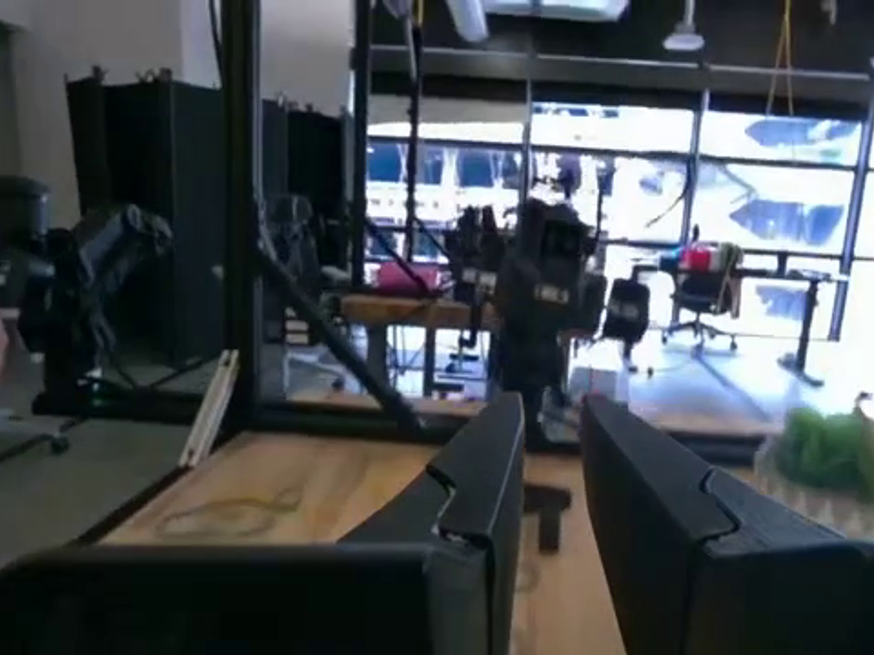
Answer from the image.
If the goal is to get the white patterned plant pot at 858,519 nearer the photo's vertical midline, should I tap its left or right side? Right
To push the white patterned plant pot at 858,519 off the nearer of the photo's left and right edges, which side of it do I poke, left or right? Left
